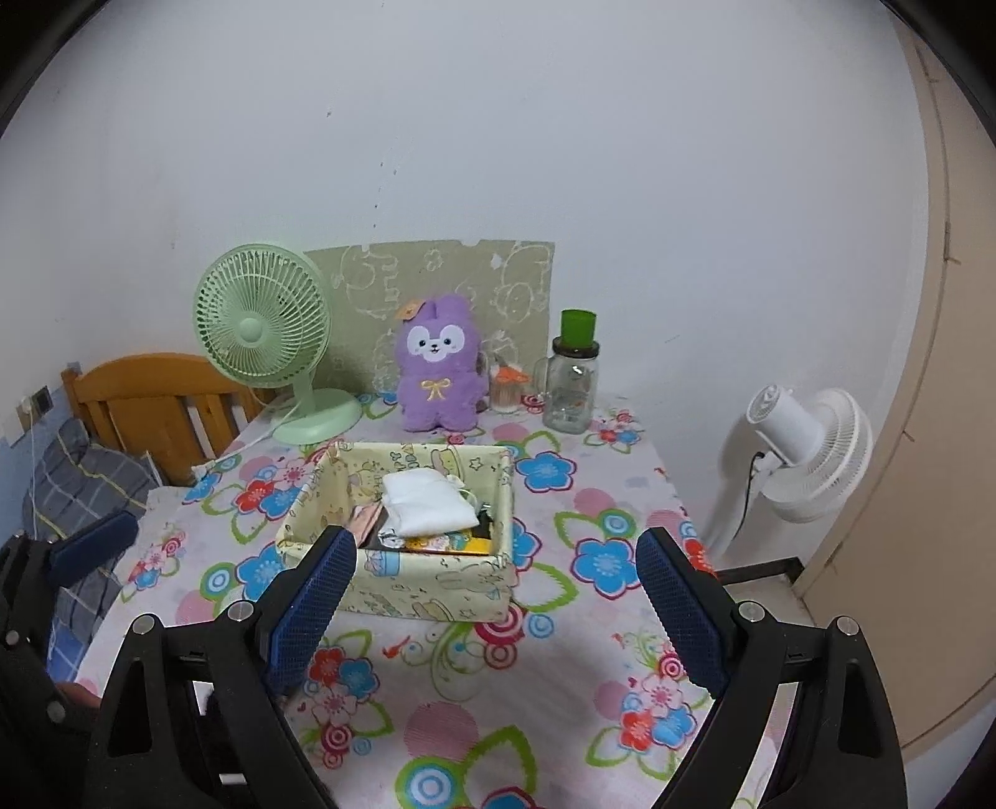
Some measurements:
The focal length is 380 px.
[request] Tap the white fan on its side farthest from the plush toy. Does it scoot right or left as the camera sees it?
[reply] Left
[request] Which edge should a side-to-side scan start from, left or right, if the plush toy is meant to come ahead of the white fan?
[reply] Left
